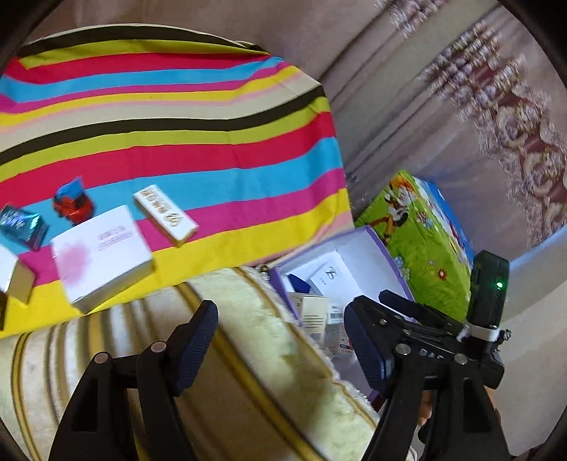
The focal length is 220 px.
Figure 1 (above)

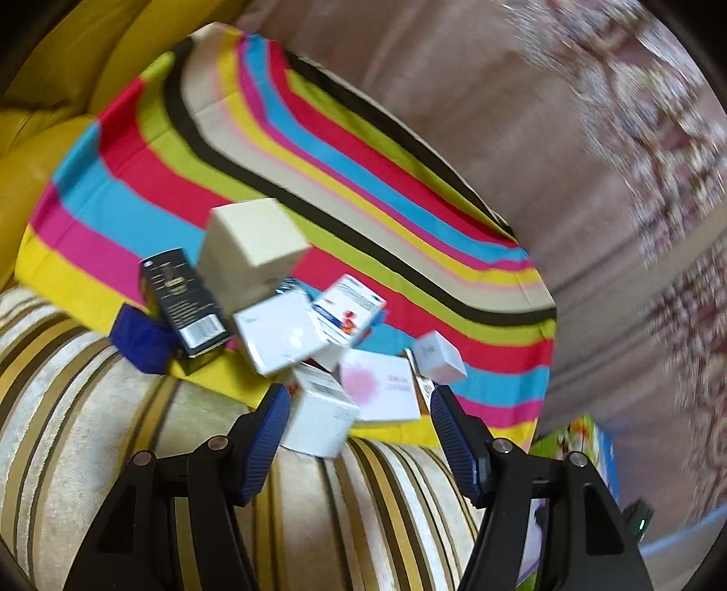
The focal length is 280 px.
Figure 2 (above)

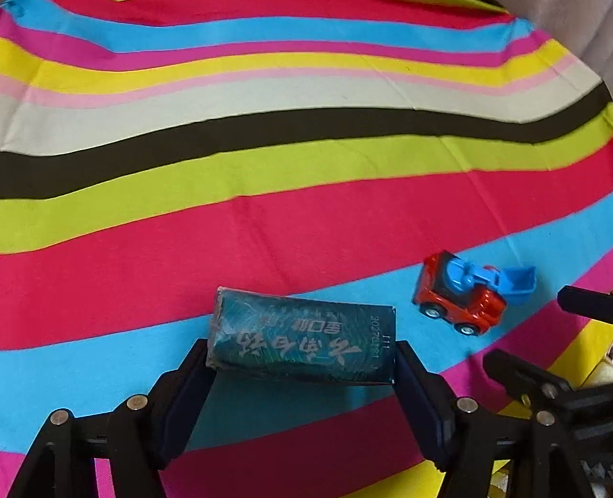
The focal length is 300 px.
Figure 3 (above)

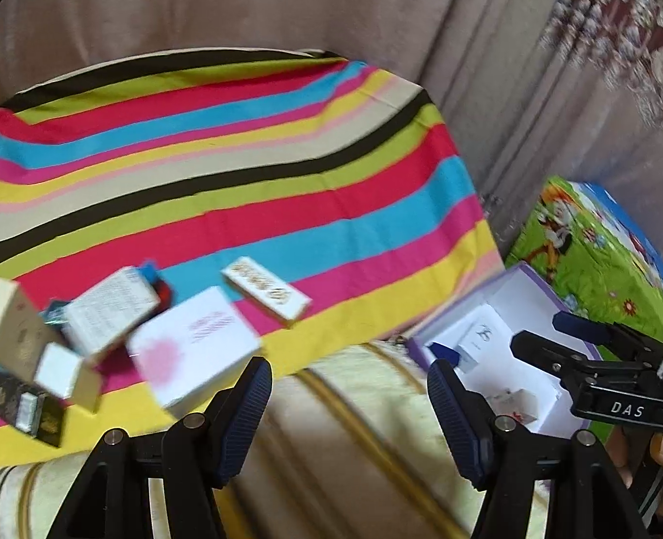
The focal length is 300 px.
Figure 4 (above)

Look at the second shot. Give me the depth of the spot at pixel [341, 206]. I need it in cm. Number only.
43.0
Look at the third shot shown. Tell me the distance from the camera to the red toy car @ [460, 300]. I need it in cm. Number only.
13.8
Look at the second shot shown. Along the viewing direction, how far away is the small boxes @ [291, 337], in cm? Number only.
15.0
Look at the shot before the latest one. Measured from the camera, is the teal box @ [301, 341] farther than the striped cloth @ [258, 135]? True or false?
false
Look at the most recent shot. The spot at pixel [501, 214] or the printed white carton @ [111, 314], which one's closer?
printed white carton @ [111, 314]
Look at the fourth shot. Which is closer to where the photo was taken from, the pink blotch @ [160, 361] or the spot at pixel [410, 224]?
pink blotch @ [160, 361]
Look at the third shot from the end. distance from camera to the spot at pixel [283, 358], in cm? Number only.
14.6
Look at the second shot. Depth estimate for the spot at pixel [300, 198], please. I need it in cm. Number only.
37.0
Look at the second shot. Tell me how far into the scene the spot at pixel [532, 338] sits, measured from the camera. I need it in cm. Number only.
49.9
